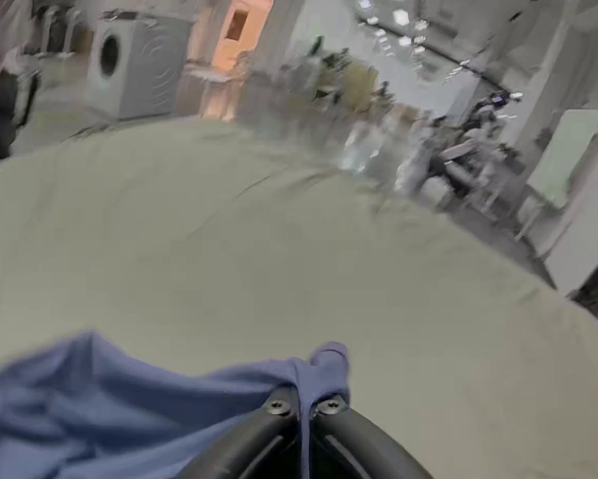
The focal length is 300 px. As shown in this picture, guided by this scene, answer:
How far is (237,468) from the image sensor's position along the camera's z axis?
60 millimetres

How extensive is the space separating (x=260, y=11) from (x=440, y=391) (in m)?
7.823

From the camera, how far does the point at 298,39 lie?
5734 millimetres

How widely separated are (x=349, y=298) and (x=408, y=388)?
0.154m

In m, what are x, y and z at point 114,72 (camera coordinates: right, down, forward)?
(-1.365, -1.262, 1.724)

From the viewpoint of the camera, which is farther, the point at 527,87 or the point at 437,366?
the point at 527,87

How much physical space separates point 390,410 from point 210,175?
1.742 ft

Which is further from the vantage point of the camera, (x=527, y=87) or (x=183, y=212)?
(x=527, y=87)

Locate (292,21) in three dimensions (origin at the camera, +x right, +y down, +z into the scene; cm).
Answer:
(-17.1, -494.1, 559.2)

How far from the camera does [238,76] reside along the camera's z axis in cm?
583.6

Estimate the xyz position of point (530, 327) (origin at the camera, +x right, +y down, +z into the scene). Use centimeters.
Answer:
(56.6, 20.6, 55.8)

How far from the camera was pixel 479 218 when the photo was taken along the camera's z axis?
3.623 meters

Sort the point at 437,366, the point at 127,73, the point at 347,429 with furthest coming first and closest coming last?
1. the point at 127,73
2. the point at 437,366
3. the point at 347,429

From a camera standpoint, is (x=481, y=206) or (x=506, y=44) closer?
(x=481, y=206)

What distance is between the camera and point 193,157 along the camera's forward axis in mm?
647

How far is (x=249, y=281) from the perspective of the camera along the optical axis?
37.6cm

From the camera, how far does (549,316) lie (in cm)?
66.6

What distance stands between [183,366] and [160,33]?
233.9 cm

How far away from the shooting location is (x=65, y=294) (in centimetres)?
24.9

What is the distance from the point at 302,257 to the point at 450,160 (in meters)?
3.903

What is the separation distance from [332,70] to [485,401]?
21.837 feet

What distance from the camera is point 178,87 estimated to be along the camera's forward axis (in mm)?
2151

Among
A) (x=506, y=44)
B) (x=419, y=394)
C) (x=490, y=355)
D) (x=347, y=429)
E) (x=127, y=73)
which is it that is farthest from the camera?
(x=506, y=44)
